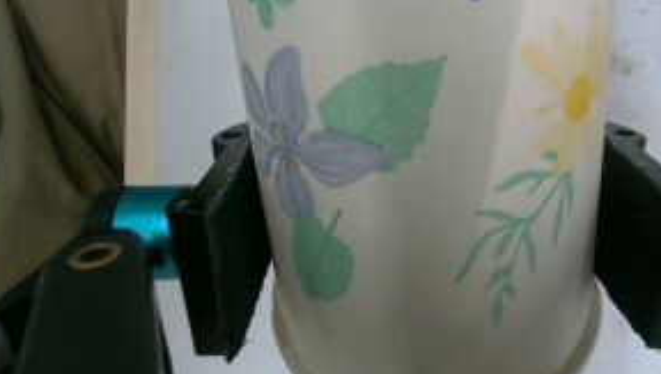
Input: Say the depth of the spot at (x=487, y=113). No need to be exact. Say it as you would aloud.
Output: sixty-one millimetres
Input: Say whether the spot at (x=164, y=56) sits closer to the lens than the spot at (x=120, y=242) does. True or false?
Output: false
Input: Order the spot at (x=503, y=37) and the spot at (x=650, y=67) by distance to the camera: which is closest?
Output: the spot at (x=503, y=37)
